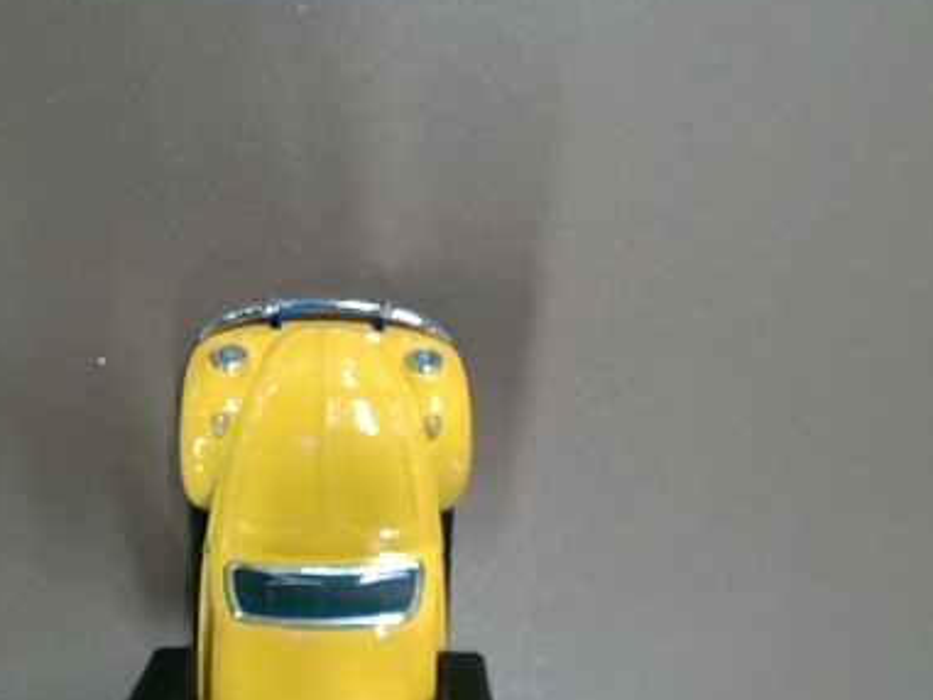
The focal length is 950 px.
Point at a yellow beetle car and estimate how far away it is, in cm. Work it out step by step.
Location: (326, 407)
Edge pixels: (199, 606), (446, 606)
Size in pixels = 446 - 199 = 247 px
Physical size ≈ 3.9 cm
Depth = focal length × physical size / size in pixels = 950 × 3.9 / 247 = 15.0 cm
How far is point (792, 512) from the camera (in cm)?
17.7
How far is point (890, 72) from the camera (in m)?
0.164
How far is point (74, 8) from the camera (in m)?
0.149
